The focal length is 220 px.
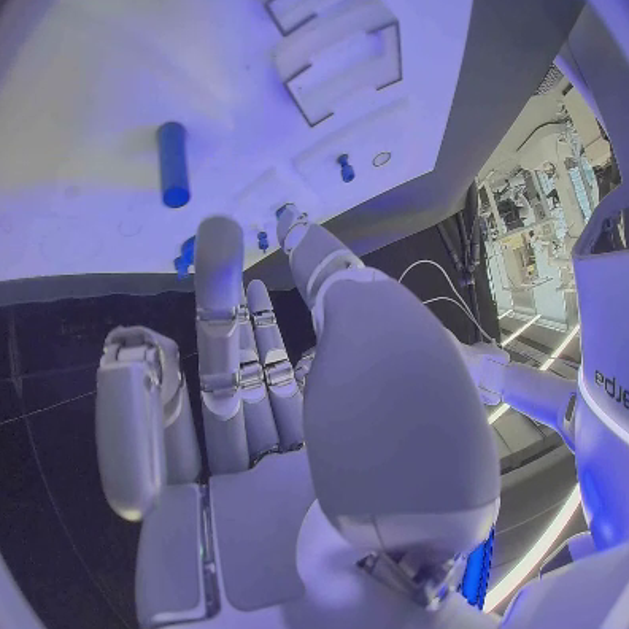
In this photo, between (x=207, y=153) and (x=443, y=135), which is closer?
(x=207, y=153)

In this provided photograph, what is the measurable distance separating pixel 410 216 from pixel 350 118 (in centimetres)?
37.1

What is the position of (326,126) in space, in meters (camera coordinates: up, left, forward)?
(0.119, -0.009, 0.145)

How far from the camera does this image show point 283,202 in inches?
9.09

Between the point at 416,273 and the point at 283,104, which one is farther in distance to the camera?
the point at 416,273

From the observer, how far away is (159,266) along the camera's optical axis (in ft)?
0.813

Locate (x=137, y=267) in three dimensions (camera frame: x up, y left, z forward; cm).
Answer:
(5.0, 22.9, 22.1)

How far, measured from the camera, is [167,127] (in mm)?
88

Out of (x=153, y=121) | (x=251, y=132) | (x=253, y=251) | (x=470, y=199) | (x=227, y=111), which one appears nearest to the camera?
(x=153, y=121)

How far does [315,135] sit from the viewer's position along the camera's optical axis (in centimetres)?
15.2

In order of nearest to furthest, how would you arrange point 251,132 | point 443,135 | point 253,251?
point 251,132, point 443,135, point 253,251

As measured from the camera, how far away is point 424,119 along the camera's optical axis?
0.159 m

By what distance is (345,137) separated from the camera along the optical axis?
0.162m

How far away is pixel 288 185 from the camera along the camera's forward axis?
0.672ft

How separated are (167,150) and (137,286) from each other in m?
0.265

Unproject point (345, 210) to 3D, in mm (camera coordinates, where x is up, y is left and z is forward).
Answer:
(128, -47, 313)

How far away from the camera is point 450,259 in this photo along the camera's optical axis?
2.098ft

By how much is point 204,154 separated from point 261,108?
4.9 centimetres

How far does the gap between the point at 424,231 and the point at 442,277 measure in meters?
0.140

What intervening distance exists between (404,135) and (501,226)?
10.185ft

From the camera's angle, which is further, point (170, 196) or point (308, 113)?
point (308, 113)

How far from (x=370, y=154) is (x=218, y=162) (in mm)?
148

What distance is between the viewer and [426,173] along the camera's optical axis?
0.881ft
